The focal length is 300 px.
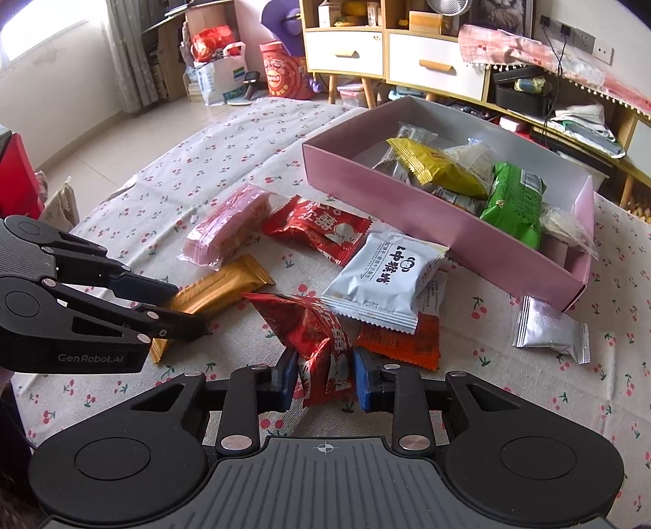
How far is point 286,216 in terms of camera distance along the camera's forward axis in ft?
0.80

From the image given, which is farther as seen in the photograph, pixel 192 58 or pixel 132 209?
pixel 192 58

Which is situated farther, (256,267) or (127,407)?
(256,267)

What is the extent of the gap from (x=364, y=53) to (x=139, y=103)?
1.90 meters

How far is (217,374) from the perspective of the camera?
17.1cm

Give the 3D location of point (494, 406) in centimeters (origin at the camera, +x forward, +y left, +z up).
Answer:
(7.0, -4.7, -3.5)

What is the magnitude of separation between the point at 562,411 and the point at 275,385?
17.7 cm

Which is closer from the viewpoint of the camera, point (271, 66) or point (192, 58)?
point (271, 66)

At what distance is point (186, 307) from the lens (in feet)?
0.62

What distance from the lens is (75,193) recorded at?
1.12m

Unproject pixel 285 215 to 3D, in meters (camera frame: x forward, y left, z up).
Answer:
(0.244, 0.034, 0.053)

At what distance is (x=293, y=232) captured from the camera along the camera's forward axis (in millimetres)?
221

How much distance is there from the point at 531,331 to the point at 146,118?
2.43 m

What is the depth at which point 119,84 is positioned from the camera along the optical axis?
5.144ft

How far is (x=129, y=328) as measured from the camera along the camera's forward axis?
12.7 centimetres

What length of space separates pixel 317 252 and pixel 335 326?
102 mm

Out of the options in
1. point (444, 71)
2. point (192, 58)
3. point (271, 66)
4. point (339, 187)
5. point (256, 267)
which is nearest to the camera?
point (256, 267)

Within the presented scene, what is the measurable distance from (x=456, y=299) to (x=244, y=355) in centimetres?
14.5

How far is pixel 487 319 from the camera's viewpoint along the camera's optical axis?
18.4 cm

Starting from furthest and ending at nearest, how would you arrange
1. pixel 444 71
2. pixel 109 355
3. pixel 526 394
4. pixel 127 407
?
pixel 444 71
pixel 526 394
pixel 109 355
pixel 127 407

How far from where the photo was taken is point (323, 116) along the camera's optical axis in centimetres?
40.7

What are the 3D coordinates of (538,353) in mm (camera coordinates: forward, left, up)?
(163, -142, -49)
